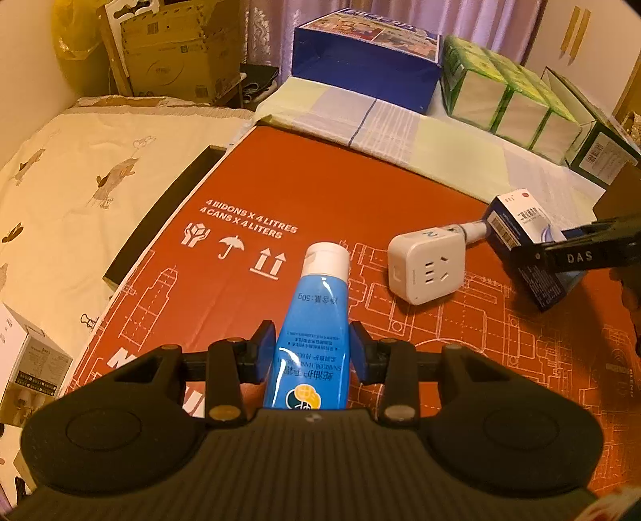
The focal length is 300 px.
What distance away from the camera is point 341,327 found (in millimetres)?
141

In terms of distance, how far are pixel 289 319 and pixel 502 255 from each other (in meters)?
0.236

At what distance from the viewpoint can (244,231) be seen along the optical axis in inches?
10.02

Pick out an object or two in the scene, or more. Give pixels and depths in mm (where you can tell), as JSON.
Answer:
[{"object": "cream bedsheet", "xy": [80, 160], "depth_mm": 709}, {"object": "blue carton", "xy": [361, 59], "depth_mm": 370}, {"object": "checked cloth", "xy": [400, 132], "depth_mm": 362}, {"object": "white box", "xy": [28, 360]}, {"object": "red cardboard sheet", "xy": [300, 192], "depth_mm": 287}, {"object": "blue tube", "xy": [316, 305], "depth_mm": 148}]

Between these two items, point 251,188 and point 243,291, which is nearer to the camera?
point 243,291

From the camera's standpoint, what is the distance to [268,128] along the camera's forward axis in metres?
0.349

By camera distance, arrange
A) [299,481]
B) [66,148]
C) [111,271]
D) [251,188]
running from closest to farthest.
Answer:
[299,481] < [251,188] < [111,271] < [66,148]

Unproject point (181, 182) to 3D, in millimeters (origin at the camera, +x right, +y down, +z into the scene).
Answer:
(-229, -126, 475)

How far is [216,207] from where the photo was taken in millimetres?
267

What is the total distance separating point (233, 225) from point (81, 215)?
61.8 centimetres

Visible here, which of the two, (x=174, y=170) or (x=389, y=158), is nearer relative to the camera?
(x=389, y=158)

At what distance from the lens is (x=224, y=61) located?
0.929 meters

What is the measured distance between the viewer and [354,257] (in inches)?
9.80

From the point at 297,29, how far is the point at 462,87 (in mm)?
266

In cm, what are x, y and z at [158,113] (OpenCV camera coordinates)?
(-53.3, -48.7, 84.4)

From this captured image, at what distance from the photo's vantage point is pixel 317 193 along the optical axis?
289mm

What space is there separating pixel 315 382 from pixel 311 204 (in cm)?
18.8

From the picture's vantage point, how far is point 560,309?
9.16 inches
